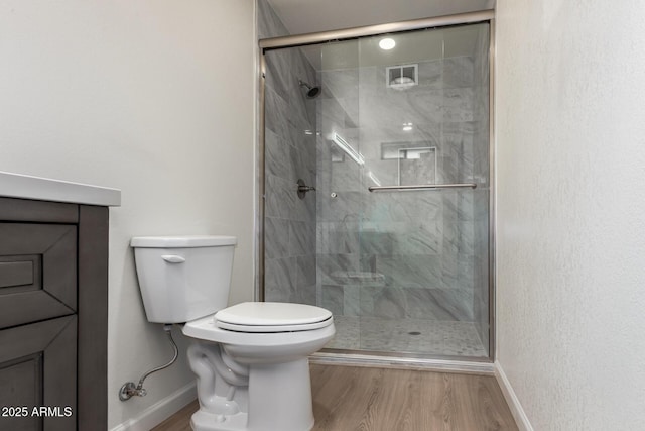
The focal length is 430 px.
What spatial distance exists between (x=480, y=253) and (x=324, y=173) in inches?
46.1

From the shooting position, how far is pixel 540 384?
133 centimetres

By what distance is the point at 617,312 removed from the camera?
2.63 feet

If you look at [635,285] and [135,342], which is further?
[135,342]

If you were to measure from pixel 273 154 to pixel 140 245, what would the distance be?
1.41 m

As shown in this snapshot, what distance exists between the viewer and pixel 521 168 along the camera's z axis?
1646 millimetres

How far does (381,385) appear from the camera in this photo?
6.85 feet

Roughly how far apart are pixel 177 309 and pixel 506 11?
1944mm

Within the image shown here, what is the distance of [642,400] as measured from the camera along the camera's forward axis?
70cm

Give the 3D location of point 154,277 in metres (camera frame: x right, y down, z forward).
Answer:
(-0.60, 0.22, 1.55)

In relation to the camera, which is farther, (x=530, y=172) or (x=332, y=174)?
(x=332, y=174)

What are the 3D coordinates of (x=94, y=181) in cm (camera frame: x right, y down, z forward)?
(-73, -11, 137)

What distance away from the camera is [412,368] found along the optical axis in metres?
2.33

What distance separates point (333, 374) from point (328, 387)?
0.59 ft

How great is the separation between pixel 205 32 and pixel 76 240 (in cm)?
152

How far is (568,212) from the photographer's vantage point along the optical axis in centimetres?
107

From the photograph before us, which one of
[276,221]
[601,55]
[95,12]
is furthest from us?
[276,221]

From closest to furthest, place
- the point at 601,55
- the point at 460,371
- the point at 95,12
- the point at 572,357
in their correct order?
1. the point at 601,55
2. the point at 572,357
3. the point at 95,12
4. the point at 460,371

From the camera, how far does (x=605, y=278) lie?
2.82 feet

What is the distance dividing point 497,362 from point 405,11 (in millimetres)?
2216

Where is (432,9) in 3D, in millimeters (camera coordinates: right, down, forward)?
(716, -1333, 2801)

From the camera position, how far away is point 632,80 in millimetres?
752

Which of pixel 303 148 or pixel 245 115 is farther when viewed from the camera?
pixel 303 148
